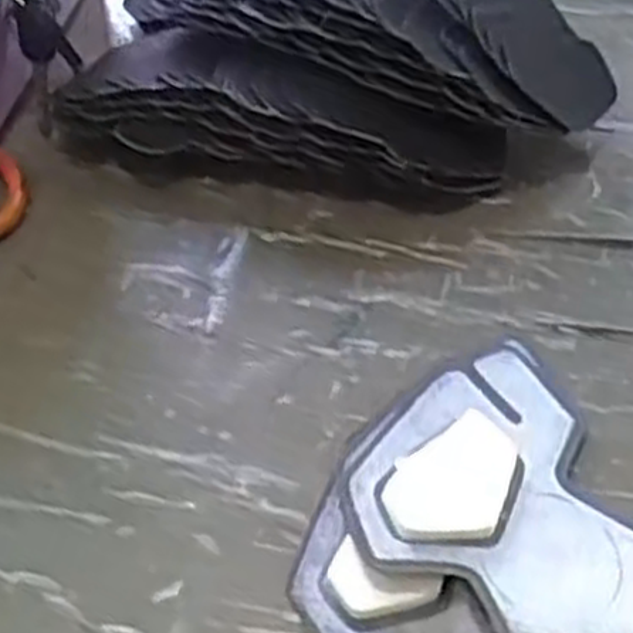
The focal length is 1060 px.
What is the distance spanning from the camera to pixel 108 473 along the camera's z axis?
0.410 metres

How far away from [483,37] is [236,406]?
0.201m

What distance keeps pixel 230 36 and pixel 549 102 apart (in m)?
0.152

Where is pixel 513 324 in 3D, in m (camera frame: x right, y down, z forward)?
(0.081, 0.003, 0.442)

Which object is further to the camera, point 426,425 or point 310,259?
point 310,259

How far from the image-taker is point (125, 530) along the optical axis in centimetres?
39.4

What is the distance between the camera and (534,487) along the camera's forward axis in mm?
385

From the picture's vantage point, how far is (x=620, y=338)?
1.434ft

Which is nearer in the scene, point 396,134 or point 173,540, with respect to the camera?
point 173,540

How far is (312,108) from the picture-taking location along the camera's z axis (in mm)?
467

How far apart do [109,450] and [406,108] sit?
0.644 ft

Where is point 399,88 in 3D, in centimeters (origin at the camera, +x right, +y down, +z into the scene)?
(3.8, -10.3, 47.1)

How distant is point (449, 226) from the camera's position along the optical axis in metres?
0.481

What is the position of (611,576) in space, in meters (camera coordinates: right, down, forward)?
(0.097, 0.086, 0.363)

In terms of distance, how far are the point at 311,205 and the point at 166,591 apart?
0.193m

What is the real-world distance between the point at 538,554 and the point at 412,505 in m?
0.045

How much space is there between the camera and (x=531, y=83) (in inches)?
18.65

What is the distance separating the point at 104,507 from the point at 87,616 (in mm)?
42

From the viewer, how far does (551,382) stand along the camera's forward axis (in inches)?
16.57

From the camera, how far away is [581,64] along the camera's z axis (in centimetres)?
50.4

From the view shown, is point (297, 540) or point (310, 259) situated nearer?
point (297, 540)
